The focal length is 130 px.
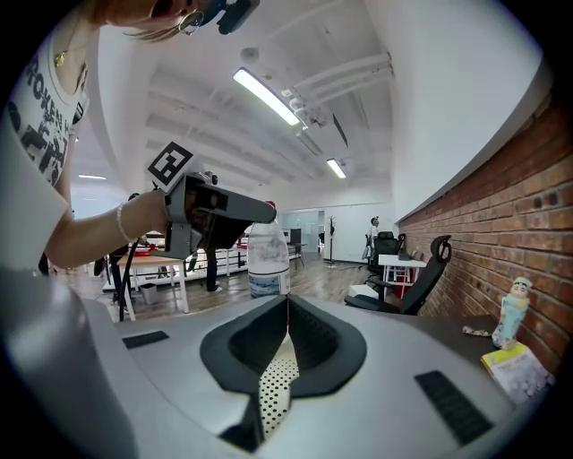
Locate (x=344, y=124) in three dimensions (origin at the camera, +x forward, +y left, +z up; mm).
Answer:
(2199, -1108, 2135)

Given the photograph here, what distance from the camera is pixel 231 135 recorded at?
118.28 inches

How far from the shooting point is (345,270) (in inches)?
150.55

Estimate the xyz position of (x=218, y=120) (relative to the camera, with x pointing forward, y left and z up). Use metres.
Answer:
(2.260, 1.547, 2.384)

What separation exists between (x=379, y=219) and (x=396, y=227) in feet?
2.040

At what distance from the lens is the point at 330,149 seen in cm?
246.0

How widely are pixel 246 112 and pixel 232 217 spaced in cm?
319.3

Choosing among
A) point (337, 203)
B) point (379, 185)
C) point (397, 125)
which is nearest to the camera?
point (397, 125)

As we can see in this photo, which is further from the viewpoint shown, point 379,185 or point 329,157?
point 379,185

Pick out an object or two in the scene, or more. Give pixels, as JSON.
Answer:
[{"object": "bottle", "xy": [268, 259]}]

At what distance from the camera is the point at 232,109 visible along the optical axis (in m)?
2.039

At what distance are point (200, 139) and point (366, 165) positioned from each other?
16.081 feet

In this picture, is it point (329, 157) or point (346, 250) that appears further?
point (346, 250)

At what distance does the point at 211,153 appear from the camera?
12.253 feet

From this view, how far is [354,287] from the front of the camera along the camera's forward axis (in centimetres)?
195.5

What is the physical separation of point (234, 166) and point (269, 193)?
2406mm

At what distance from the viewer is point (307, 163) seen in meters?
4.470

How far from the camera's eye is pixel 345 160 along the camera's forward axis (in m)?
3.321
